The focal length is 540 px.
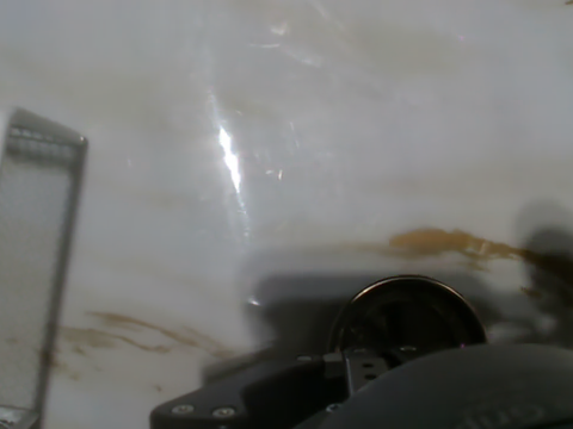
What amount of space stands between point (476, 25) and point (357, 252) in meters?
0.10

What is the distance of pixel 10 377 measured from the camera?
0.689 ft

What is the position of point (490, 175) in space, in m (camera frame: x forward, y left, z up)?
(0.220, -0.082, 0.016)

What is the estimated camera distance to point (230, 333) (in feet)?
0.70

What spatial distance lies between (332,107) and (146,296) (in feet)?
0.35

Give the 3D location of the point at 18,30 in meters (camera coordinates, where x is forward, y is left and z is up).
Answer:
(0.213, 0.106, 0.073)

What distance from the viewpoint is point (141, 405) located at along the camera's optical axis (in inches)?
8.38

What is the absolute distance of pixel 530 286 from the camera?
22.0cm

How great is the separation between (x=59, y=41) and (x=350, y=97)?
4.65 inches

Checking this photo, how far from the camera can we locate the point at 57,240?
0.695ft

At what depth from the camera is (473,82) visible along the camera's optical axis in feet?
0.72

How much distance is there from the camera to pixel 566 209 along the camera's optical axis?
0.22 meters

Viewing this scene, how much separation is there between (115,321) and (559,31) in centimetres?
21.3

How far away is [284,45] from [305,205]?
2.55 inches

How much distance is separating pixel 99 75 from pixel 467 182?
6.03 inches

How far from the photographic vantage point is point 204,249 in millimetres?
215

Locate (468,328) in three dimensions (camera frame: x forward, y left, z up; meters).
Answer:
(0.209, -0.070, -0.044)

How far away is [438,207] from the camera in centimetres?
21.9
